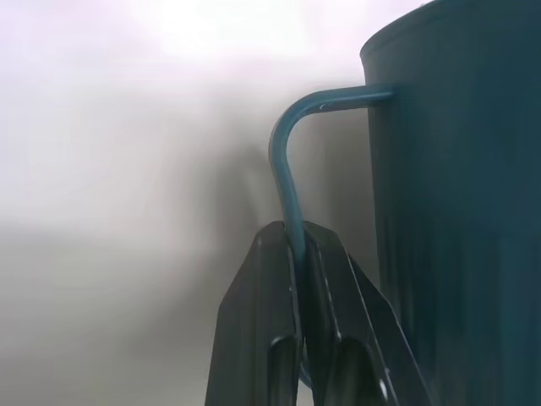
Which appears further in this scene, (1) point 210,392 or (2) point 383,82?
(2) point 383,82

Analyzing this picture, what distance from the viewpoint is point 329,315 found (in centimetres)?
6.2

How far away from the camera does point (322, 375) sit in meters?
0.064

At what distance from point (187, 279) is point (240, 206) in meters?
0.029

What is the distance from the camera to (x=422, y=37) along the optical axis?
0.070 m

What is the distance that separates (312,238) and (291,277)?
13mm

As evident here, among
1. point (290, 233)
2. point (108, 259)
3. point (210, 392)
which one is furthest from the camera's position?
point (108, 259)

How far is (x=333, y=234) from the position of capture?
7.8 centimetres

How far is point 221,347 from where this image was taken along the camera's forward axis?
5.9 cm

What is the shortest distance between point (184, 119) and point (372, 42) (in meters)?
0.061

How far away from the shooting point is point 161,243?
0.351ft

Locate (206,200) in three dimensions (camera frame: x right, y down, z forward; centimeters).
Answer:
(-2.1, -0.1, 11.1)

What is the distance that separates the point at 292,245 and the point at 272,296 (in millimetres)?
16

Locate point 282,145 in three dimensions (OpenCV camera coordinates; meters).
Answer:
(0.003, -0.014, 0.078)

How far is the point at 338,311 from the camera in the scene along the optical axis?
2.43 inches

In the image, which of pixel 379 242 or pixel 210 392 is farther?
pixel 379 242

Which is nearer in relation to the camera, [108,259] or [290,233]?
[290,233]

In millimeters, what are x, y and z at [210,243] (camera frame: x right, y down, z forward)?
(-20, 13, 111)

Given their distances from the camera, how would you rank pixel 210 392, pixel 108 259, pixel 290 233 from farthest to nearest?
pixel 108 259
pixel 290 233
pixel 210 392

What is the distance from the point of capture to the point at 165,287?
0.106 meters

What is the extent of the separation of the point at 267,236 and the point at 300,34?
83mm

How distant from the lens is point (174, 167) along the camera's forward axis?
108 millimetres
